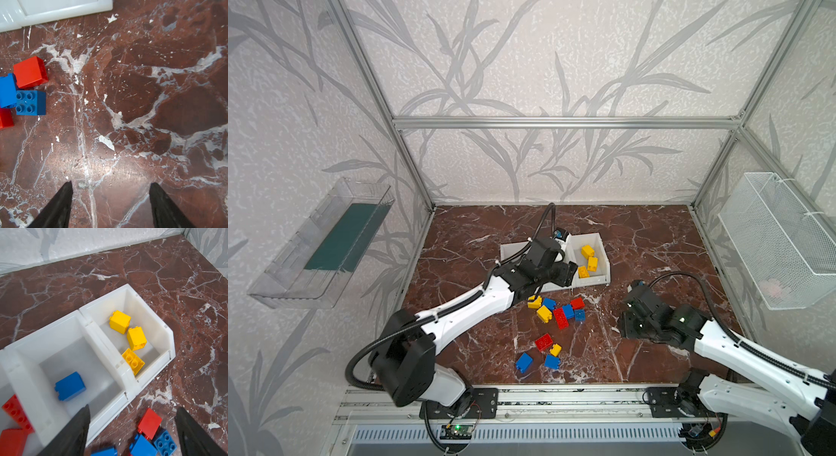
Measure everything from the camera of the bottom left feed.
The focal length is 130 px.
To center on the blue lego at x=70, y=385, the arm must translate left.
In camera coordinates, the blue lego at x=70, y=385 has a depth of 22.4cm.
